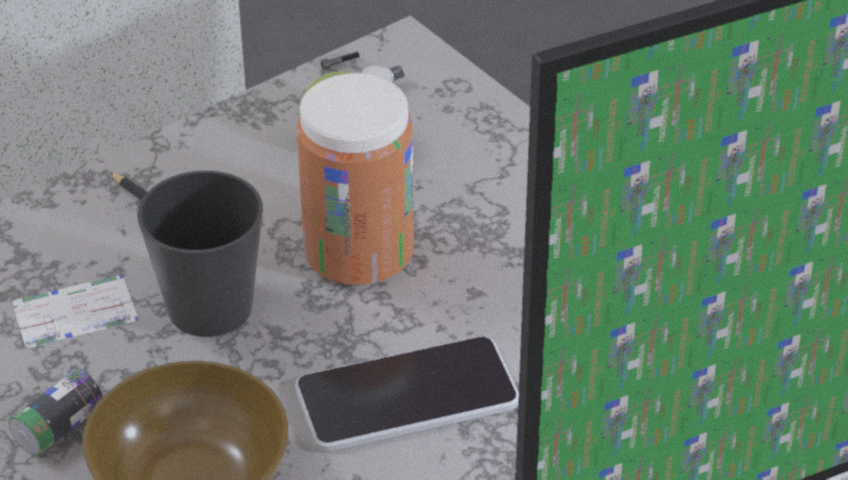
### Width across the battery at 55,412, please.
0.1 ft

### What's the biggest dimension of the card at 74,311?
0.3 ft

### Tell me if the cup at 203,222 would slide into a 0.1 ft opening without touching the sides. Reply YES or NO.
NO

### Measure the jar at 356,178 for me, longest side.
0.5 ft

### Report the depth value at the battery at 55,412.
4.6 ft

### The card at 74,311 — depth?
5.0 ft

